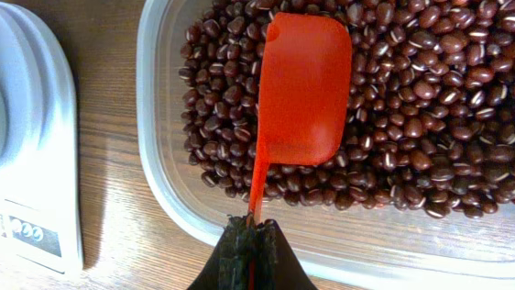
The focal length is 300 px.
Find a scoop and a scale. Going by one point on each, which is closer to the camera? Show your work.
Scoop: pixel (309, 48), depth ≈ 9.9 cm
Scale: pixel (24, 217), depth ≈ 24.9 cm
Compare the depths: 9.9 < 24.9
Closer to the camera: scoop
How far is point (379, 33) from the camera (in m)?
0.113
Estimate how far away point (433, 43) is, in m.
0.108
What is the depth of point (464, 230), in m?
0.147
